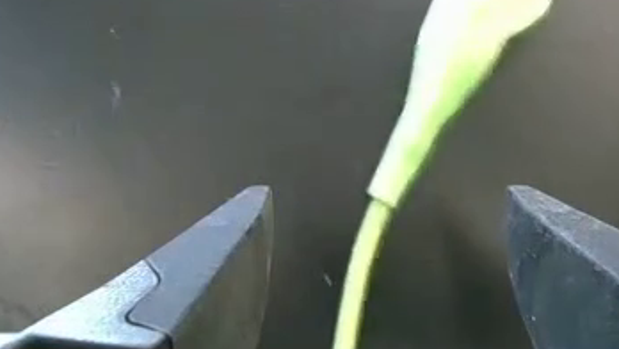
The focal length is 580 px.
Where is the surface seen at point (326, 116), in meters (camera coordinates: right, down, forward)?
(0.005, -0.015, 0.149)

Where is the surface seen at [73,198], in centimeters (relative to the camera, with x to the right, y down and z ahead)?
(-6.0, 0.6, 15.2)

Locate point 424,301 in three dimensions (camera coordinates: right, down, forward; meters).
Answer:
(0.028, 0.030, 0.141)

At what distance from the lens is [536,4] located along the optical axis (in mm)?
133

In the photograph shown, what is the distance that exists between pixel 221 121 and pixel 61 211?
4.6cm

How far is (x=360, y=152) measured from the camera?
0.484 ft

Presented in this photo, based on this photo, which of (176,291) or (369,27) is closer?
(176,291)

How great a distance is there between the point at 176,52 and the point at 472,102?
79 mm

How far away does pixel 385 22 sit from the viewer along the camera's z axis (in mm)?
151

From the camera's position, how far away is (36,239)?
0.497 ft

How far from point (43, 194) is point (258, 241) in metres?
0.09

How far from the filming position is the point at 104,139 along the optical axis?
0.504 feet

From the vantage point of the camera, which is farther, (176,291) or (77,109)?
(77,109)

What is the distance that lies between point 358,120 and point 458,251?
0.04 m

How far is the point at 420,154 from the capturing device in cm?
13.2

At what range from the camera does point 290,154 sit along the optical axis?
149 mm

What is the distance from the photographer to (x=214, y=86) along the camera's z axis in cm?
15.3

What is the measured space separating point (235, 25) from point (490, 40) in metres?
0.07

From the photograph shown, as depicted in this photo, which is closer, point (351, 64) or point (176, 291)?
point (176, 291)

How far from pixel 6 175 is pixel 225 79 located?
61mm

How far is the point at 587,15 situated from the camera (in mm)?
147
